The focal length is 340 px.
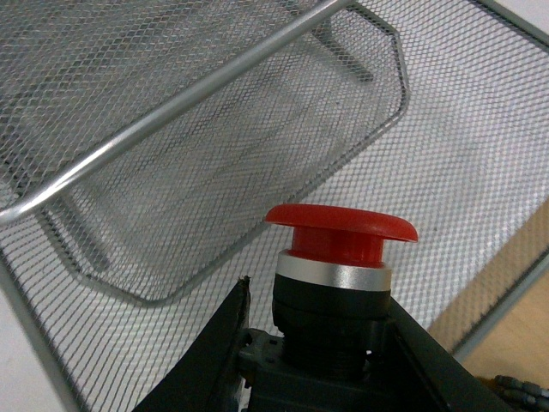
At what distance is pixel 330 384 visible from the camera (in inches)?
2.79

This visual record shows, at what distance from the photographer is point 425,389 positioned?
0.07m

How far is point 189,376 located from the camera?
6.6 cm

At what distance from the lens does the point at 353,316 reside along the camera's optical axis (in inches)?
2.94

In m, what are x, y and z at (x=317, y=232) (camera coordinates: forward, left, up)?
(0.082, -0.010, -0.005)

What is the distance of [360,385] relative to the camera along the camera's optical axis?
7.3 centimetres

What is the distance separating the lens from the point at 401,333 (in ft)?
0.25

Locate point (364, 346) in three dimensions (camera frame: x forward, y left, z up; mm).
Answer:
(75, -20, -30)

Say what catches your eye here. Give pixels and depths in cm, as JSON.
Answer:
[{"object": "button", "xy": [339, 258], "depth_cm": 7.9}]

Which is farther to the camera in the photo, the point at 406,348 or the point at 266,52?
the point at 266,52

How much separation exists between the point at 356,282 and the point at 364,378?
0.071 feet

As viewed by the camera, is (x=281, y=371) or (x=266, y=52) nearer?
(x=281, y=371)

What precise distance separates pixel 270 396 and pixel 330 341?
0.02m

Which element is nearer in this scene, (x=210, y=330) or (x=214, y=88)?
(x=210, y=330)

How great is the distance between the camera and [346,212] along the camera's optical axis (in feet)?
0.25

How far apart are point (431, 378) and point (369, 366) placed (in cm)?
1.8

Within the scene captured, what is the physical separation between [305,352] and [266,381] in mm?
10

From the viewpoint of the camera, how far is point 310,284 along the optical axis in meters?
0.08
